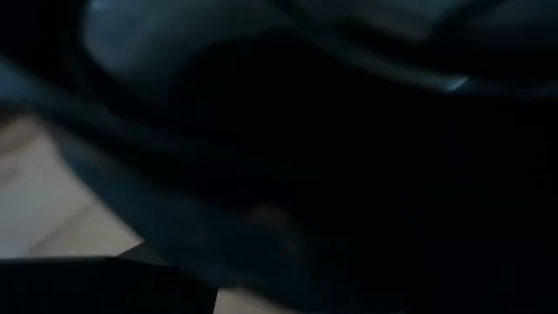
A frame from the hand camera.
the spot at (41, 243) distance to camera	22.0 cm
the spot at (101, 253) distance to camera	20.8 cm
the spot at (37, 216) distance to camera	23.6 cm
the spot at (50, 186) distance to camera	25.5 cm
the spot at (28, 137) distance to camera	30.1 cm
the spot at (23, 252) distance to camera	21.7 cm
